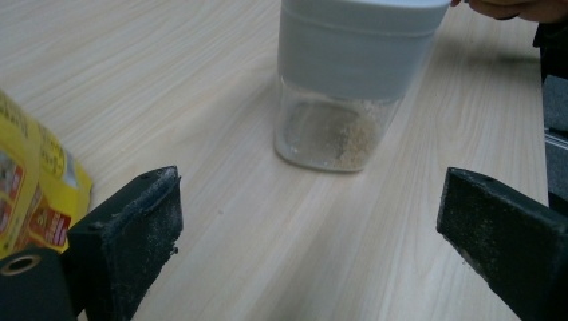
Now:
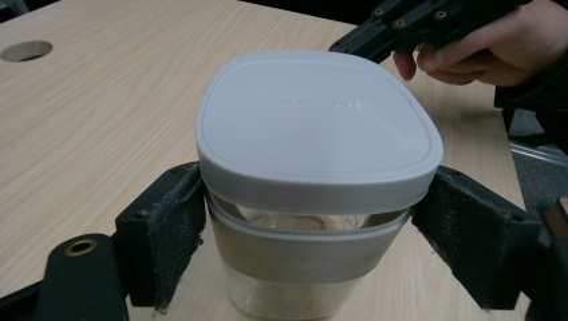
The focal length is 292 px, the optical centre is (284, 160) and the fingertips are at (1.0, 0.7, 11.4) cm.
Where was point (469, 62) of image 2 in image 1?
out of view
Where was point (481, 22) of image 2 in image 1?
out of view
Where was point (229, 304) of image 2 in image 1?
[273, 155]
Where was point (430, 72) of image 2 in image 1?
[473, 3]
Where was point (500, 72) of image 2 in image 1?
[545, 5]
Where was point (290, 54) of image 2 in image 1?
out of view
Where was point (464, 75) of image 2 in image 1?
[506, 7]
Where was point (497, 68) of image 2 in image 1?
[543, 1]
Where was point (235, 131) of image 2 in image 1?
out of view
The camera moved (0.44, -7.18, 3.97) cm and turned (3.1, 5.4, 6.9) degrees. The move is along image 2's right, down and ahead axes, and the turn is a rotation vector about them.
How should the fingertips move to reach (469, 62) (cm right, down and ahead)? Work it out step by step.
Match in image 1: out of view, so can't triangulate
Depth ≈ 22.5 cm
Right of the camera ≈ 14.4 cm
Down from the camera ≈ -7.7 cm
From the fingertips = (right, down, depth) - fingertips = (14.4, -7.7, 22.5) - (1.0, 0.7, 11.4) = (13.4, -8.4, 11.1) cm
Between the fingers? no
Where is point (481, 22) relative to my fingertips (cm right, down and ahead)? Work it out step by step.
Match in image 1: out of view, so can't triangulate
Depth ≈ 18.8 cm
Right of the camera ≈ 12.9 cm
Down from the camera ≈ -9.1 cm
From the fingertips = (right, down, depth) - fingertips = (12.9, -9.1, 18.8) - (1.0, 0.7, 11.4) = (11.9, -9.8, 7.4) cm
Between the fingers? no
